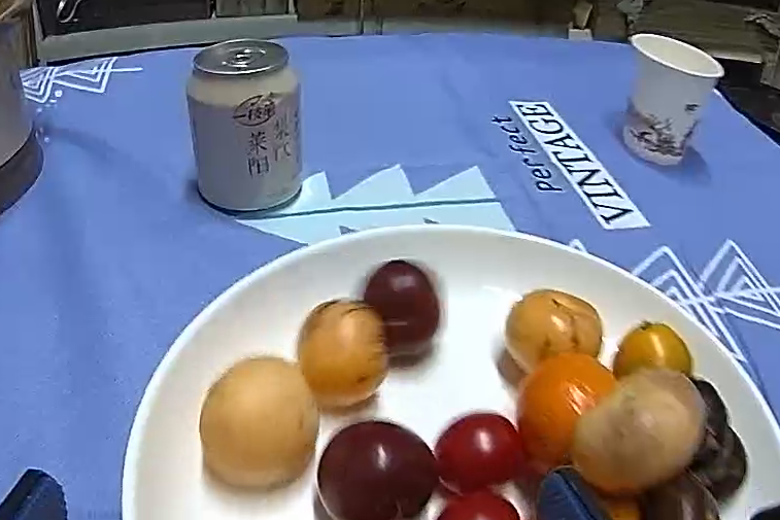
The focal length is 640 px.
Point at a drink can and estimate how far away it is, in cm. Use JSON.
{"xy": [246, 127], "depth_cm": 33.4}
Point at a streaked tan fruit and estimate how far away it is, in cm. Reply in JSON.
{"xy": [342, 353], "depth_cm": 23.5}
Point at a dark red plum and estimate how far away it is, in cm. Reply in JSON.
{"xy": [404, 302], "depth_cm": 25.5}
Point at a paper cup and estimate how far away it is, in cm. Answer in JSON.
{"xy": [669, 96], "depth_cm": 38.0}
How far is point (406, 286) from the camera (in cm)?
25.6
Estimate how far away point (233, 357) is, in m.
0.259
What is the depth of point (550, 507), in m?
0.108
